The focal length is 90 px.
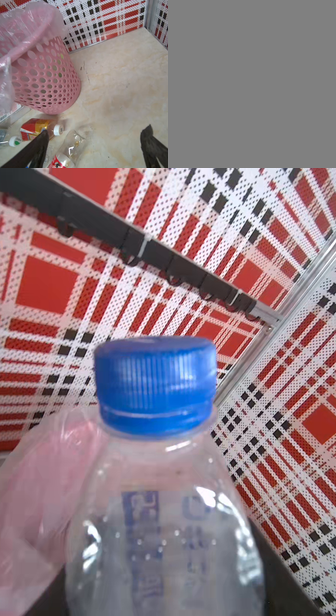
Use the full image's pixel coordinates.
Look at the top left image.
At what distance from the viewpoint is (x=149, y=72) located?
13.54 inches

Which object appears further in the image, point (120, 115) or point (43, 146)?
point (120, 115)

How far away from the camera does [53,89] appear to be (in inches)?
10.77

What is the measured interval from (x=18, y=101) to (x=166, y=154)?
29.8 cm

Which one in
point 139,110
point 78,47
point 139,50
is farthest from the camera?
point 78,47

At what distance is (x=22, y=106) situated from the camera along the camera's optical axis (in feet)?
1.366

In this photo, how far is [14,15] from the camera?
12.45 inches

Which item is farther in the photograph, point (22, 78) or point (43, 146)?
point (22, 78)

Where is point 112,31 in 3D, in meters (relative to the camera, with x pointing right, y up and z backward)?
(0.170, 0.289, -0.535)

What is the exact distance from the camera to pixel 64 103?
0.341m

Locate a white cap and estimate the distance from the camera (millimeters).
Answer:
(57, 130), 308 millimeters

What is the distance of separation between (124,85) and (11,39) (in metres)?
0.428

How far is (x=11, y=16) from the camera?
0.318m

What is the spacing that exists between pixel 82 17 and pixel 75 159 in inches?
22.08

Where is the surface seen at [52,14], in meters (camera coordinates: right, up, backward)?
(-0.068, 0.140, -0.211)

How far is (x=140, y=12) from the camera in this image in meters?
0.459

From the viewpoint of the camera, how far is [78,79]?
39.2cm

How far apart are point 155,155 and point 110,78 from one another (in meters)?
0.334
